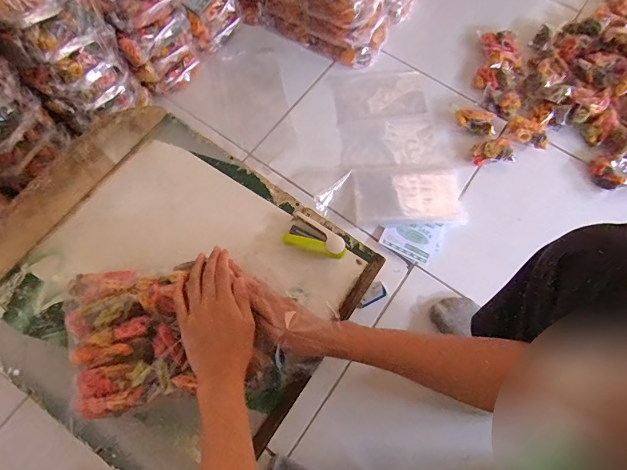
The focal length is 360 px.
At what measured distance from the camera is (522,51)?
2.720 feet

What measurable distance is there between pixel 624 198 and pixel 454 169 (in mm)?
339

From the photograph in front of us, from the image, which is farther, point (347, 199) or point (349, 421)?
point (347, 199)

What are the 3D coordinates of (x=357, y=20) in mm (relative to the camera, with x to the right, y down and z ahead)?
(89, -429, 726)

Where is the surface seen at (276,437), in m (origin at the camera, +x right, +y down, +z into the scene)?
(-0.059, 0.323, 0.578)

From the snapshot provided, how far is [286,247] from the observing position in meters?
0.512

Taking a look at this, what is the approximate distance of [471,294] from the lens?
0.666 meters

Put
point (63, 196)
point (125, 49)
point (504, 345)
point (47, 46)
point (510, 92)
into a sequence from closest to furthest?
1. point (504, 345)
2. point (63, 196)
3. point (47, 46)
4. point (125, 49)
5. point (510, 92)

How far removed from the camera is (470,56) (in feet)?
2.706

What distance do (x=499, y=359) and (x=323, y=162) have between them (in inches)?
20.45

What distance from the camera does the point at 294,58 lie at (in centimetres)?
84.2

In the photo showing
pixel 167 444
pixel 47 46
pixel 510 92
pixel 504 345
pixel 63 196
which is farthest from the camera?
pixel 510 92

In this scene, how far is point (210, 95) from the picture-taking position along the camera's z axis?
2.645ft

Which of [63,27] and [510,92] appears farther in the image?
[510,92]

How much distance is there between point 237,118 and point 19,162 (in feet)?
1.305

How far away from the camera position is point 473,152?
0.743 meters

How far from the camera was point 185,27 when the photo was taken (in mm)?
729

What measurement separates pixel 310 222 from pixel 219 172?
0.514 ft

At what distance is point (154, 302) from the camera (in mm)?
435

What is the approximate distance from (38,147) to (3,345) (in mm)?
352

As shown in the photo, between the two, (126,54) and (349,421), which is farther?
(126,54)

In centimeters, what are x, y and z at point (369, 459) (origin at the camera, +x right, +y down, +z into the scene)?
(9.0, 36.2, 58.3)

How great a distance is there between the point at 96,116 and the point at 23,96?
4.93 inches
